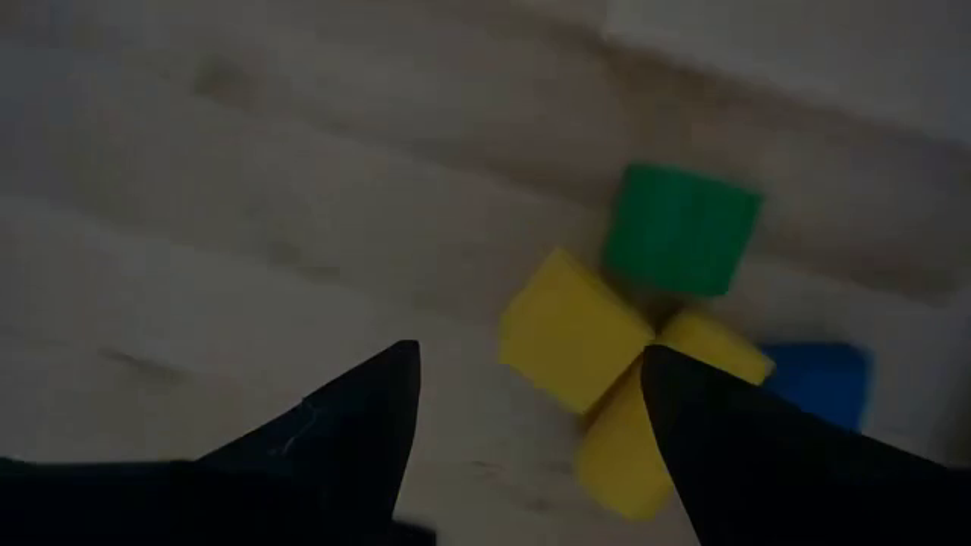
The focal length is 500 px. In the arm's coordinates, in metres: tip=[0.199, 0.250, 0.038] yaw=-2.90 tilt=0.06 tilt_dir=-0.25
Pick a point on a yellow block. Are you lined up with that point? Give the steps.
Yellow block: at (574, 334)
Going straight down, the gripper lands at: (534, 319)
Error right in the picture ≈ 0.010 m
Error up in the picture ≈ -0.004 m
Picture right, in the arm's axes = (cos(yaw), sin(yaw)) = (cos(-2.90), sin(-2.90)) = (-0.971, -0.239)
Picture up, in the arm's axes = (-sin(yaw), cos(yaw)) = (0.239, -0.971)
Move = error right × picture right + error up × picture up = 0.010 × (-0.971, -0.239) + (-0.004) × (0.239, -0.971) = (-0.011, 0.001) m
New position = tip + move = (0.199, 0.250) + (-0.011, 0.001) = (0.188, 0.251) m
Distance to move = √((-0.011)² + 0.001²) = 0.011 m
Lined up (within 0.02 m)? 0.011 < 0.02, so yes
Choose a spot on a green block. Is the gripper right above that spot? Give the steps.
Green block: at (686, 214)
Going straight down, the gripper lands at: (534, 319)
Error right in the picture ≈ 0.040 m
Error up in the picture ≈ 0.025 m
Picture right, in the arm's axes = (cos(yaw), sin(yaw)) = (cos(-2.90), sin(-2.90)) = (-0.971, -0.239)
Picture up, in the arm's axes = (-sin(yaw), cos(yaw)) = (0.239, -0.971)
Move = error right × picture right + error up × picture up = 0.040 × (-0.971, -0.239) + 0.025 × (0.239, -0.971) = (-0.033, -0.034) m
New position = tip + move = (0.199, 0.250) + (-0.033, -0.034) = (0.166, 0.216) m
Distance to move = √((-0.033)² + (-0.034)²) = 0.047 m
Lined up (within 0.02 m)? 0.047 ≥ 0.02, so no
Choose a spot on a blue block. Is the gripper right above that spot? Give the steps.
Blue block: at (821, 378)
Going straight down, the gripper lands at: (534, 319)
Error right in the picture ≈ 0.085 m
Error up in the picture ≈ -0.023 m
Picture right, in the arm's axes = (cos(yaw), sin(yaw)) = (cos(-2.90), sin(-2.90)) = (-0.971, -0.239)
Picture up, in the arm's axes = (-sin(yaw), cos(yaw)) = (0.239, -0.971)
Move = error right × picture right + error up × picture up = 0.085 × (-0.971, -0.239) + (-0.023) × (0.239, -0.971) = (-0.088, 0.002) m
New position = tip + move = (0.199, 0.250) + (-0.088, 0.002) = (0.111, 0.252) m
Distance to move = √((-0.088)² + 0.002²) = 0.088 m
Lined up (within 0.02 m)? 0.088 ≥ 0.02, so no
